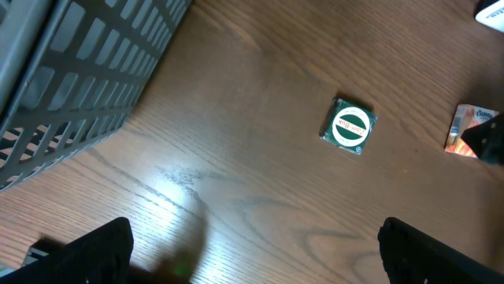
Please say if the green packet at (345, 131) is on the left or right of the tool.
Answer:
right
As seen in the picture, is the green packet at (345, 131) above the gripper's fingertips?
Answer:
Yes
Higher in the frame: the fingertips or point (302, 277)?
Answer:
The fingertips
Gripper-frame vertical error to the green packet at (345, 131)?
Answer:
Down: 73 millimeters
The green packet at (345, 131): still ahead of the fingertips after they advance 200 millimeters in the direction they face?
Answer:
Yes
